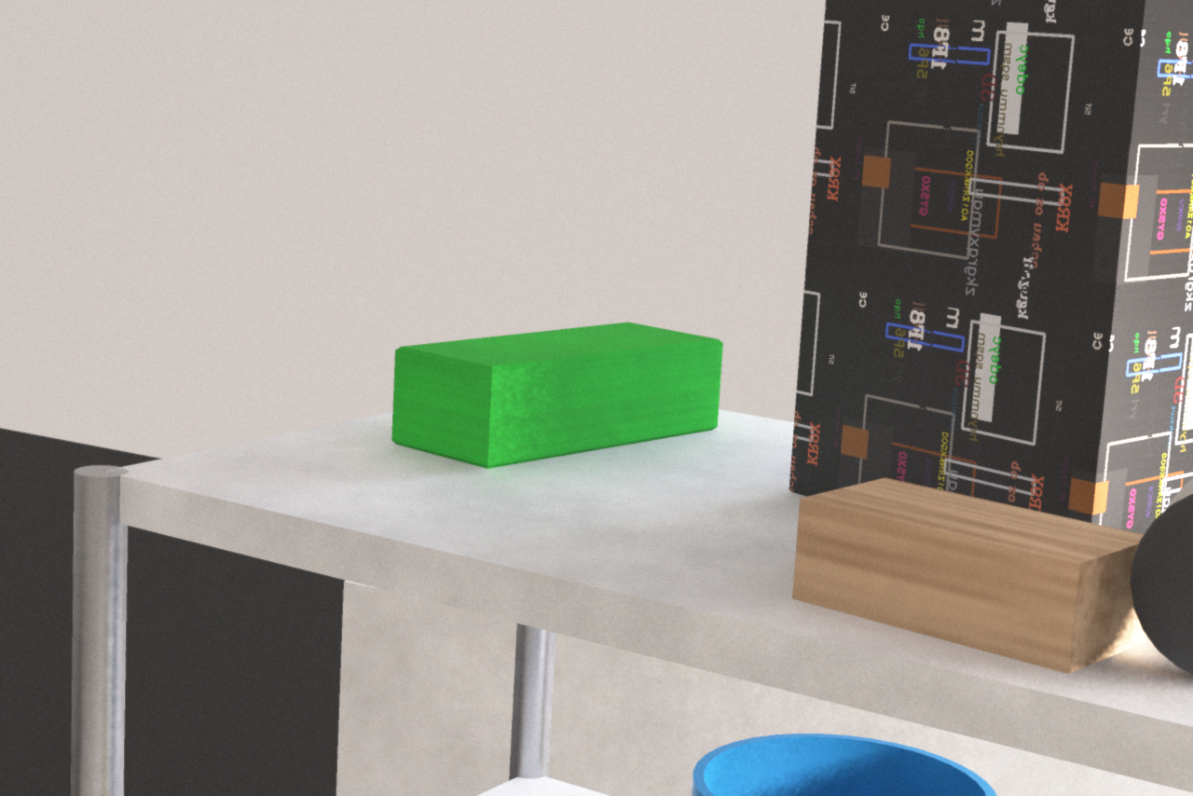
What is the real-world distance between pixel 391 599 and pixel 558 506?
0.667 m

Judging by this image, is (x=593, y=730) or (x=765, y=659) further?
(x=593, y=730)

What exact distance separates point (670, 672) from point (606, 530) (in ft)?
1.986

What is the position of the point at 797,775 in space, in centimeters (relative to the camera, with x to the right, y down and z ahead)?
(5.9, 11.1, 61.8)

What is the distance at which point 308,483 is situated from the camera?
601 mm

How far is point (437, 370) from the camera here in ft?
2.102

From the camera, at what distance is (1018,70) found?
55.3 cm

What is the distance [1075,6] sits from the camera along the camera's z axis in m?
0.539

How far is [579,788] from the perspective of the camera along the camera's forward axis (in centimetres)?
80.1

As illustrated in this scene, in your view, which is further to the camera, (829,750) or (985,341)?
(829,750)

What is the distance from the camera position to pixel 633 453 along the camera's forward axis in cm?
66.6

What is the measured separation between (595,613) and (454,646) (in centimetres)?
72.4

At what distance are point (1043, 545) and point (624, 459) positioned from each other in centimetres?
20.6

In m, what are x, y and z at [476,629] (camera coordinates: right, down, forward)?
(-0.069, 0.134, 1.216)

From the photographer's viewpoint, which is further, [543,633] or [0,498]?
[0,498]

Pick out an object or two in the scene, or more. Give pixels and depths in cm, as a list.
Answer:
- block (554, 392): 64.6 cm

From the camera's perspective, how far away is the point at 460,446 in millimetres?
637

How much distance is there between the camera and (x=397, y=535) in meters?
0.548
